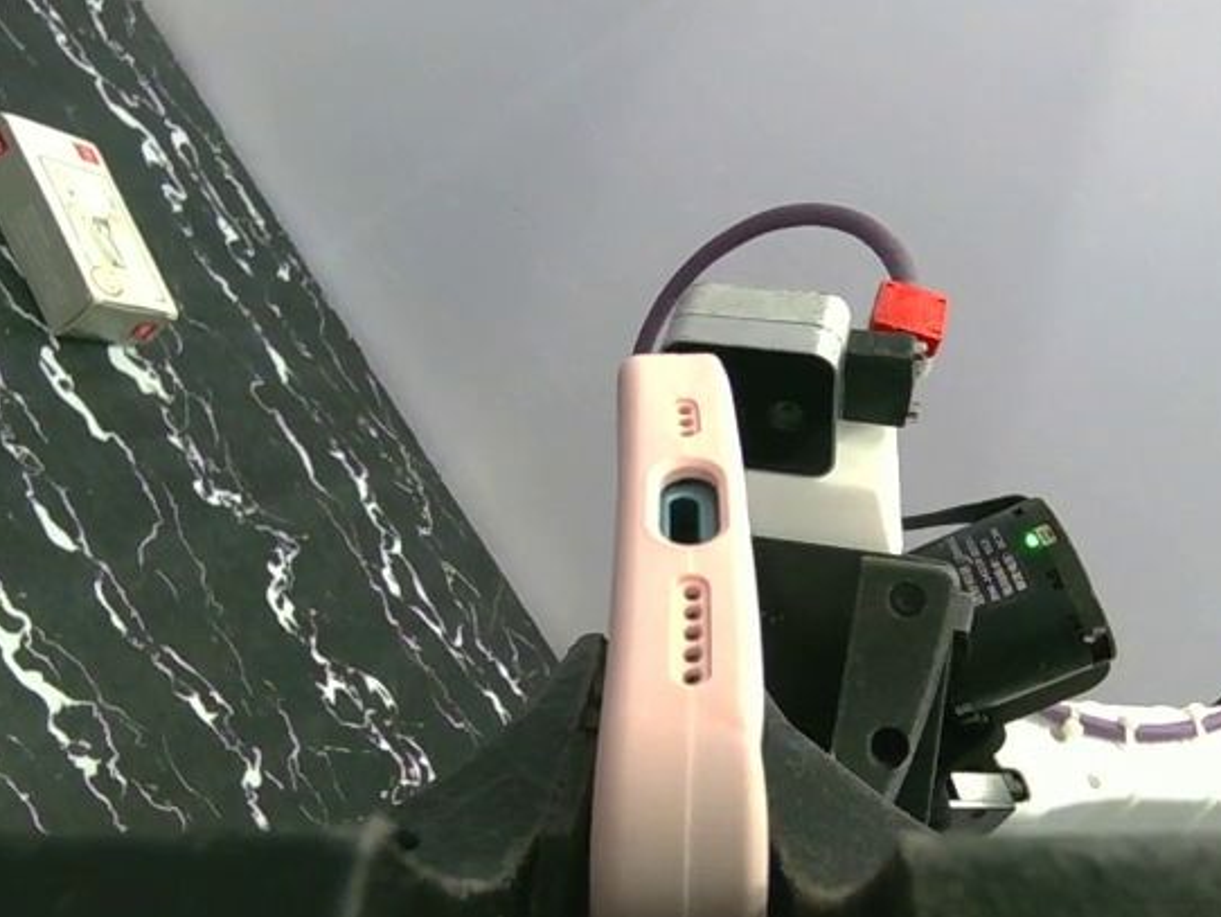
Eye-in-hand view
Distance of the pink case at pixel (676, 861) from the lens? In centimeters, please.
6.6cm
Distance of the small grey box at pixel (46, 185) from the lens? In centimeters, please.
47.4cm
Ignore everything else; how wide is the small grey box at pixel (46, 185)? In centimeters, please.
6.3cm
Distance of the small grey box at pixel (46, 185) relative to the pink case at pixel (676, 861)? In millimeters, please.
549mm
